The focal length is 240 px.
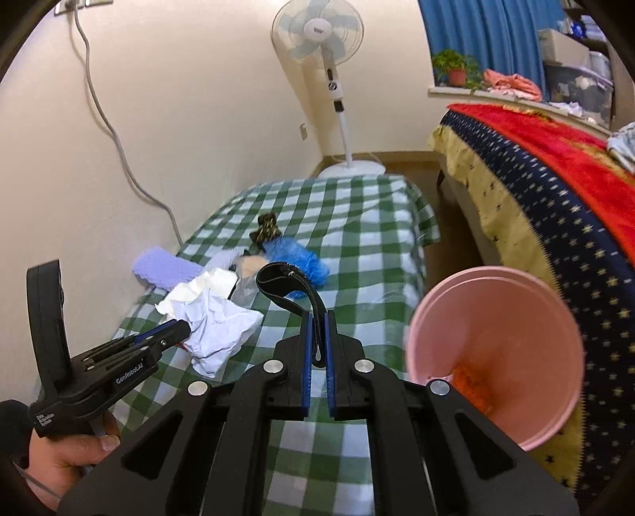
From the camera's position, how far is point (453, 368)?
41.1cm

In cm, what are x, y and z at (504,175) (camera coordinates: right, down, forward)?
(38.4, -17.5, 37.0)

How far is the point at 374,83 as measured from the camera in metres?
1.13

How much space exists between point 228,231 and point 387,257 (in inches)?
13.33

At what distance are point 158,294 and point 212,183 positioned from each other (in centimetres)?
35.7

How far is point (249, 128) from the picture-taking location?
0.73m

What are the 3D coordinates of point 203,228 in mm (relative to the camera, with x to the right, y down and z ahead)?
(-268, -77, 526)

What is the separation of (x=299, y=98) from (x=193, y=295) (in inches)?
49.89

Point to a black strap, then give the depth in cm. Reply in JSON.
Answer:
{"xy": [290, 285], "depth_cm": 15.1}

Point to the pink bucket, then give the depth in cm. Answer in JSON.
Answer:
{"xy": [496, 341], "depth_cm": 31.9}

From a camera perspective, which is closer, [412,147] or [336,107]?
[336,107]

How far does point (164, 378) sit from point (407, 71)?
1644 mm

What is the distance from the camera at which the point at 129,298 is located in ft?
1.20

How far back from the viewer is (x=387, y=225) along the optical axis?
1.274 feet

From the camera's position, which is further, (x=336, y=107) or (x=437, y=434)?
(x=336, y=107)

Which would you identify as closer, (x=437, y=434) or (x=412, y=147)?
(x=437, y=434)

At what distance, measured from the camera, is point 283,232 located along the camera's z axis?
45.7 cm

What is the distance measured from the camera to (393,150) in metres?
1.40

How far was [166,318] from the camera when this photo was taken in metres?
0.30

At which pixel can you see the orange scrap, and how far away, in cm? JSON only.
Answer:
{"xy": [472, 385], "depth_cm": 36.1}
